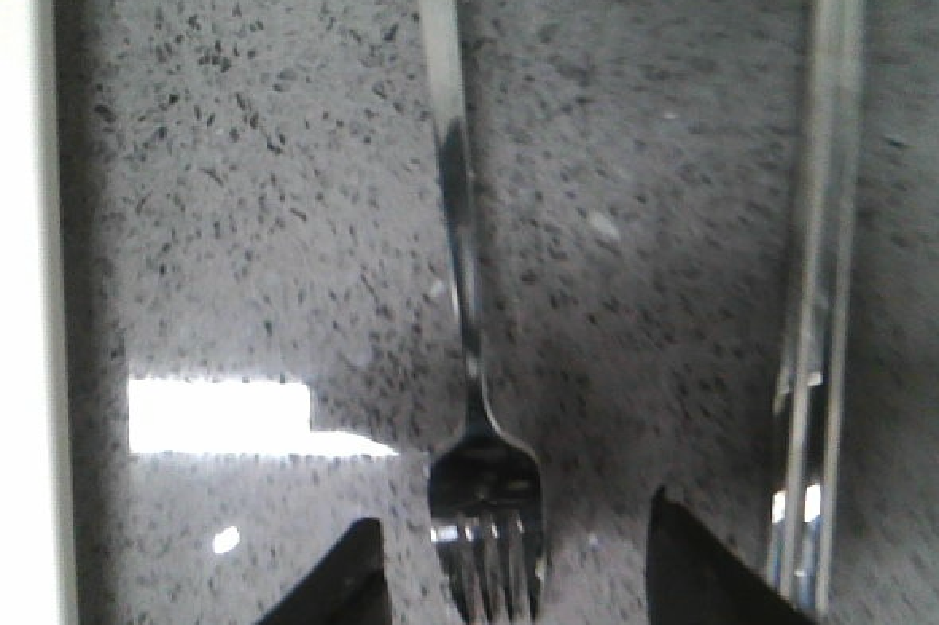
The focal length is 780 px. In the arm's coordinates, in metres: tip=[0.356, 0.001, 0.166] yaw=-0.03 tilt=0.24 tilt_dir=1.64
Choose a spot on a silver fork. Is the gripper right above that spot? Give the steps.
Silver fork: at (478, 469)
Where the gripper would land: (527, 476)
Gap right in the image ≈ -0.011 m
Gap up in the image ≈ 0.002 m
Image right, in the arm's axes = (cos(yaw), sin(yaw)) = (cos(-0.03), sin(-0.03)) = (1.000, -0.030)
Image up, in the arm's axes = (-sin(yaw), cos(yaw)) = (0.030, 1.000)
Move = gap right × image right + gap up × image up = -0.011 × (1.000, -0.030) + 0.002 × (0.030, 1.000) = (-0.011, 0.002) m
Target = tip + move = (0.356, 0.001) + (-0.011, 0.002) = (0.345, 0.003) m
Distance to move = √((-0.011)² + 0.002²) = 0.011 m
Lined up (within 0.02 m)? 0.011 < 0.02, so yes
